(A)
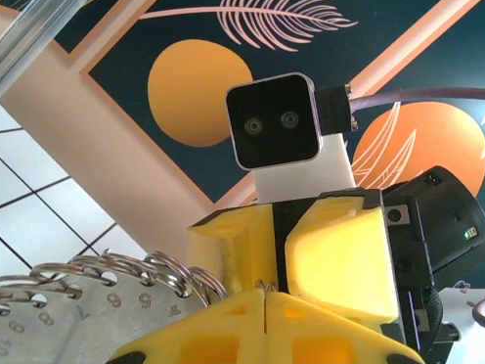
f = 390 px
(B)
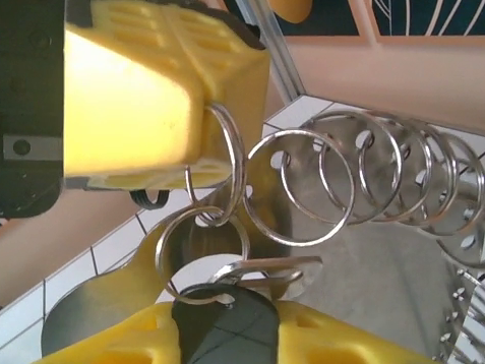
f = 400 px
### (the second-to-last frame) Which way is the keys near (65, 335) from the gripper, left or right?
left

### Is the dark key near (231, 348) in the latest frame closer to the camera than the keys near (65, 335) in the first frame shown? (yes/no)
yes

